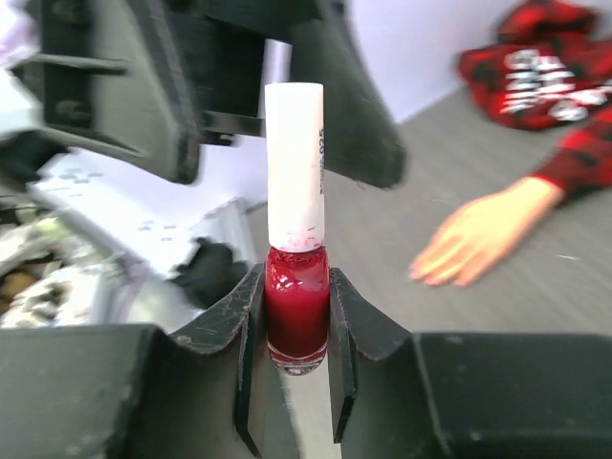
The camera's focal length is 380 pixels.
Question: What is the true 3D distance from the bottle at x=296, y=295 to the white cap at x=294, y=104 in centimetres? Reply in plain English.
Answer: Around 5.0 cm, point to point.

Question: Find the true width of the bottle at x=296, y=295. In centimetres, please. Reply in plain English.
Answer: Roughly 1.5 cm.

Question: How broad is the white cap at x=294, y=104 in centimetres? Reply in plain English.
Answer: 1.4 cm

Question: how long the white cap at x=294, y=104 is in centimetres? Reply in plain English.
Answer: Roughly 4.2 cm at its longest.

